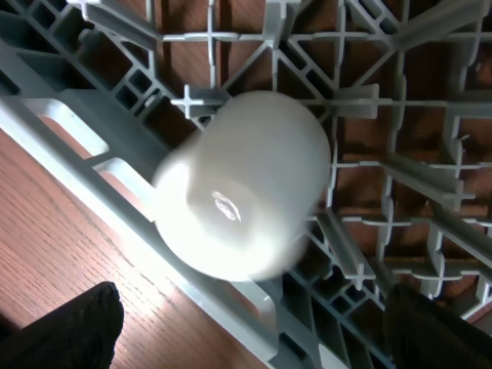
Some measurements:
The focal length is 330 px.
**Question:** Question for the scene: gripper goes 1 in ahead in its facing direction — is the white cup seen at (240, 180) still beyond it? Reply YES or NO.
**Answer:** YES

